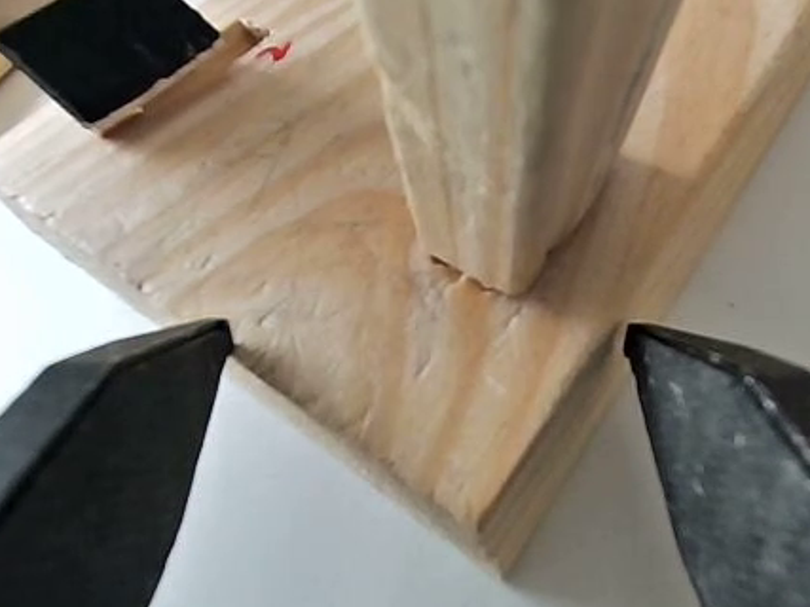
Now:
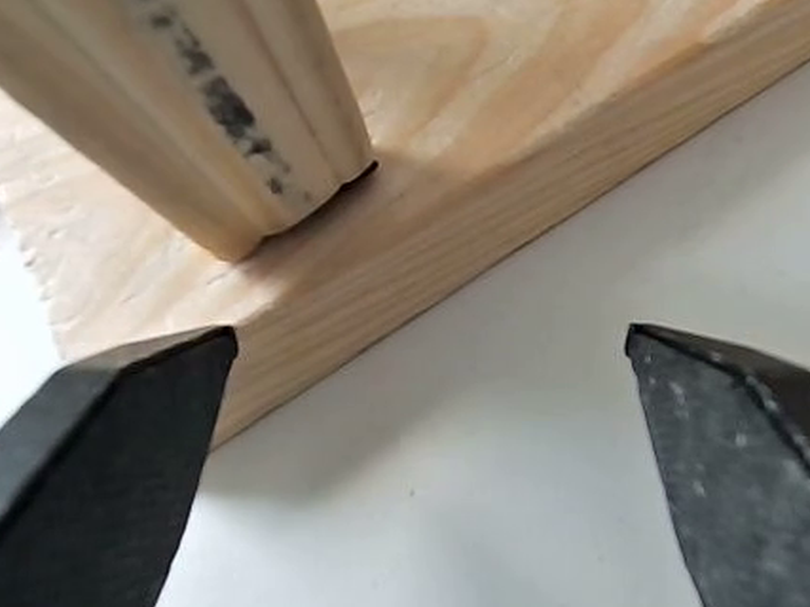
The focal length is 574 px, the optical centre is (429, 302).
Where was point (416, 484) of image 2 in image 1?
hidden
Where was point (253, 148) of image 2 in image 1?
moved
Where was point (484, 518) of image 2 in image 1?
hidden
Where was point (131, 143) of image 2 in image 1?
moved
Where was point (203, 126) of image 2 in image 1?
moved
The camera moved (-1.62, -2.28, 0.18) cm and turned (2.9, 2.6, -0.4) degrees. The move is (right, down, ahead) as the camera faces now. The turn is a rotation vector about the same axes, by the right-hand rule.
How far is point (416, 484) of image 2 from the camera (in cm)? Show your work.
Match in image 1: hidden, so can't triangulate
Depth by eye ≈ 11.5 cm
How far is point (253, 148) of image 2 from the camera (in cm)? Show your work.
Match in image 1: it moved, so can't triangulate
Depth by eye ≈ 10.5 cm
